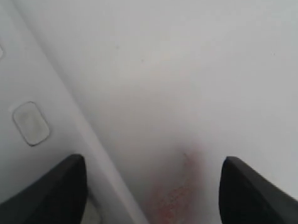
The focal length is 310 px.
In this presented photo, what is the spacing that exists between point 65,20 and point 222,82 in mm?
80

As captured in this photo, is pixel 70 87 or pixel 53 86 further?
pixel 70 87

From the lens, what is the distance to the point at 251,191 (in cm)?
9.1

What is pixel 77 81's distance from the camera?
14.7 cm

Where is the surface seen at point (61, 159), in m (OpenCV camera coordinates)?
(-0.035, 0.019, 0.123)

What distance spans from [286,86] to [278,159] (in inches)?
1.28

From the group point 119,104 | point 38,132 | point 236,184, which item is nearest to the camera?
point 236,184

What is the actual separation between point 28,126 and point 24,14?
2.35 inches

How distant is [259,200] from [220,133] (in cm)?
5.6

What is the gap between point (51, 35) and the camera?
149 mm

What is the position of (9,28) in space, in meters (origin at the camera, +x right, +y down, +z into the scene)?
(-0.058, -0.034, 0.129)

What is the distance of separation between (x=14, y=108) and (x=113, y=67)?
47mm

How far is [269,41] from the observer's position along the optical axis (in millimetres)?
141

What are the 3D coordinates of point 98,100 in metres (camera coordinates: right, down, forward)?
(-0.023, -0.005, 0.145)

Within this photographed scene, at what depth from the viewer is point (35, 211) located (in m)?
0.076

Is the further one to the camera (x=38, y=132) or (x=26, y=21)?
(x=26, y=21)

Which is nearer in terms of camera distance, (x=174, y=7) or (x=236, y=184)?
(x=236, y=184)

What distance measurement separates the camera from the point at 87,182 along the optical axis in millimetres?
122

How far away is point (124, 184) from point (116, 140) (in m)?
0.020

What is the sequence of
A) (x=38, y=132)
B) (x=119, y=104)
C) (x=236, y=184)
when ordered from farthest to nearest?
(x=119, y=104)
(x=38, y=132)
(x=236, y=184)

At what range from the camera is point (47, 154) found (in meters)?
0.123

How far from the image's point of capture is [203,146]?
14.0 cm

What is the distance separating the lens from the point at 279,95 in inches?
5.46
